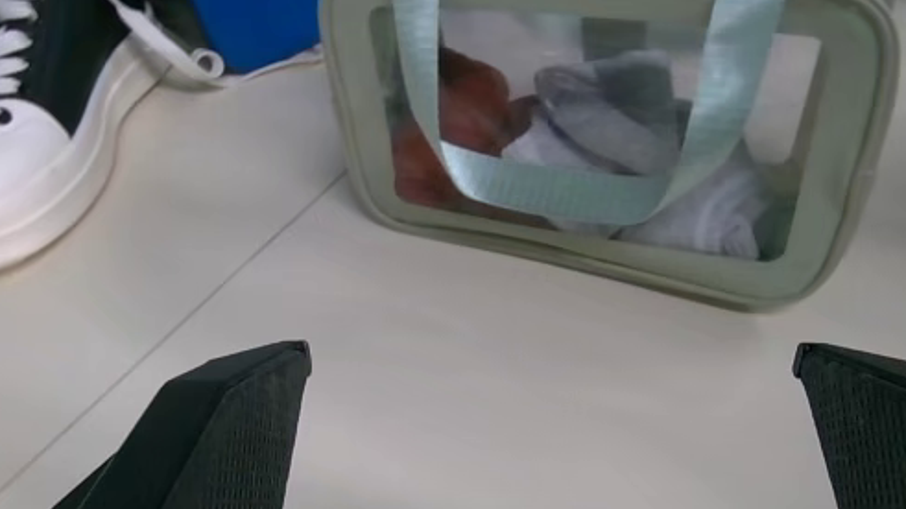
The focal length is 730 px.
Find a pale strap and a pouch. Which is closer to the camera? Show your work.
Pale strap: pixel (744, 17), depth ≈ 26.0 cm
Pouch: pixel (630, 83), depth ≈ 30.7 cm
Depths: 26.0 < 30.7
Closer: pale strap
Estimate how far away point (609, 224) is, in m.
0.325
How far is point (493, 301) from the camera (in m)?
0.360
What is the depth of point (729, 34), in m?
0.265
